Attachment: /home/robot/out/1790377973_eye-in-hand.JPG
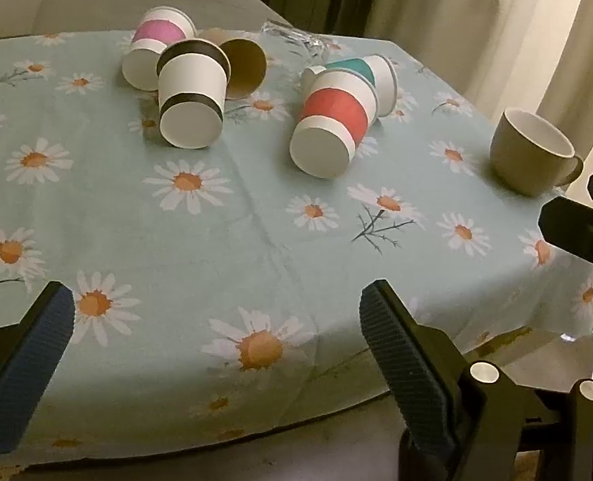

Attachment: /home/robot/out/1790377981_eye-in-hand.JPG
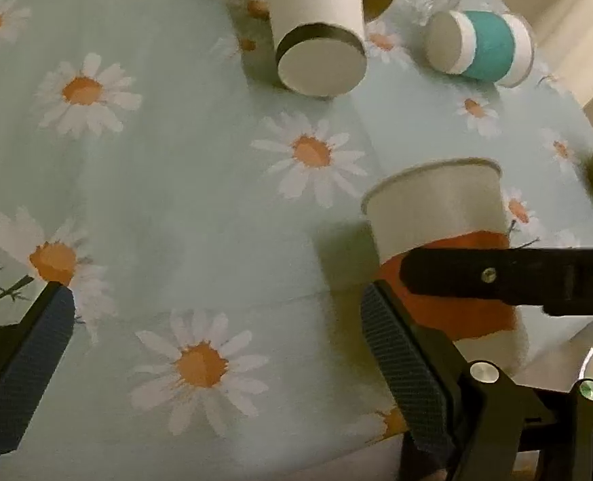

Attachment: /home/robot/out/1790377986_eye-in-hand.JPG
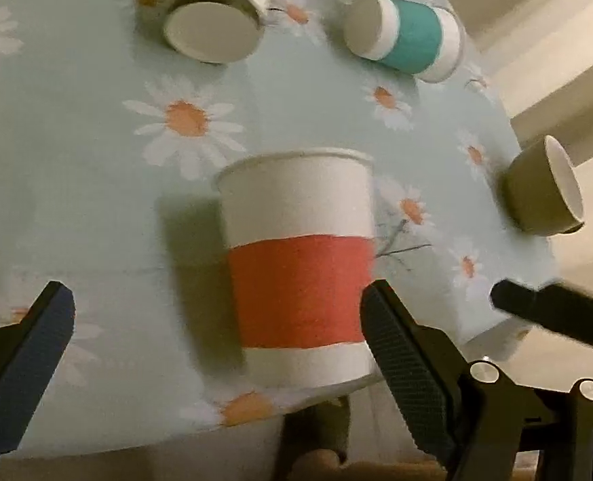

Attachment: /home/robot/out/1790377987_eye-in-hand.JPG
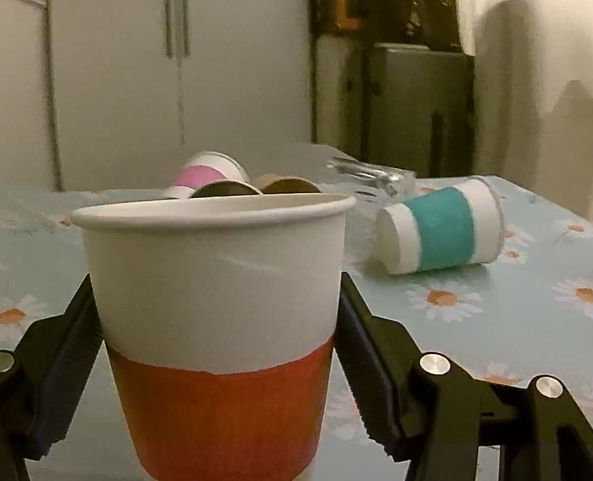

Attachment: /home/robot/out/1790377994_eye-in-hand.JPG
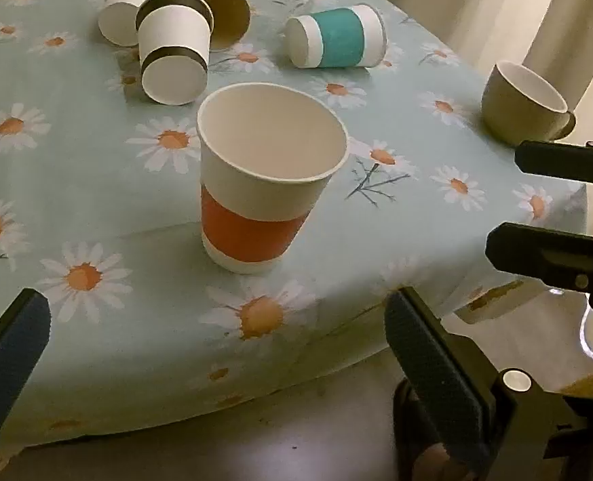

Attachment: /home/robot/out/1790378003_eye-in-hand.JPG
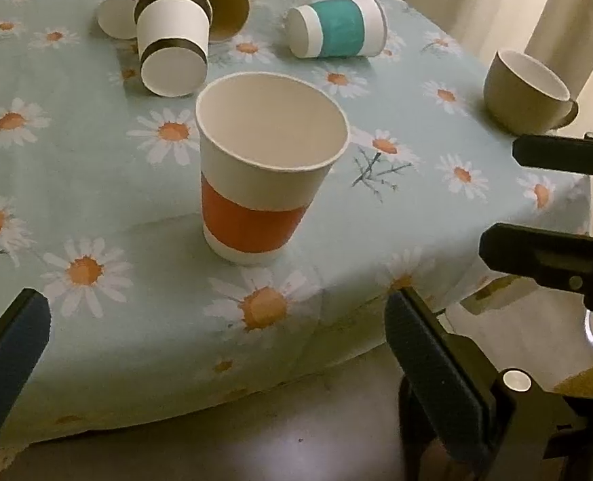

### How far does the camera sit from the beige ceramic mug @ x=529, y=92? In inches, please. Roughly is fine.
14 inches

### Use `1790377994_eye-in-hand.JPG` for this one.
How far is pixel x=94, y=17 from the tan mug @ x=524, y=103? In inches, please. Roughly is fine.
19 inches

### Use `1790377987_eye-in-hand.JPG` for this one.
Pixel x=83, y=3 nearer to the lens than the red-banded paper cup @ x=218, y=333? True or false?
false

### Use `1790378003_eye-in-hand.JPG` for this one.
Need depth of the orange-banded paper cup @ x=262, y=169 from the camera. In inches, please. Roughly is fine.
7 inches

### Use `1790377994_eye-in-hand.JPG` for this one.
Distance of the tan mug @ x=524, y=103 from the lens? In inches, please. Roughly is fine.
15 inches

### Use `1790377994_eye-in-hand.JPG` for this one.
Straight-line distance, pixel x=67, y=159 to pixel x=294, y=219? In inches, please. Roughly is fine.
7 inches

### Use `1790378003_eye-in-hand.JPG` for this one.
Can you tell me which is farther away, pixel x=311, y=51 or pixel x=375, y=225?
pixel x=311, y=51

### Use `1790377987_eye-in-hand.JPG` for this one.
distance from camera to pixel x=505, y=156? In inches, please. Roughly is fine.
40 inches

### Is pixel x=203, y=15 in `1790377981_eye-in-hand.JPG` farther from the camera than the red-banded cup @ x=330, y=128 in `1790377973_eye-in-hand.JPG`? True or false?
false

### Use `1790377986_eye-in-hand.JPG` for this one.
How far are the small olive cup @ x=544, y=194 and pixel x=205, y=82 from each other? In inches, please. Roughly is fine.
13 inches

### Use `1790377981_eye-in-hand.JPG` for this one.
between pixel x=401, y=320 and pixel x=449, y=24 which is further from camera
pixel x=449, y=24

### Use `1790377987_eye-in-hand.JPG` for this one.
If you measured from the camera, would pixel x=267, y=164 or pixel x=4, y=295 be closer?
pixel x=4, y=295

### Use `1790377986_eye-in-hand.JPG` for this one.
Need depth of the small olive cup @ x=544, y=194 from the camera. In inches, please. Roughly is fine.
14 inches

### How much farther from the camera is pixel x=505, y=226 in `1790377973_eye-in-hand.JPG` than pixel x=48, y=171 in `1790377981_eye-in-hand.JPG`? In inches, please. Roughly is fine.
8 inches

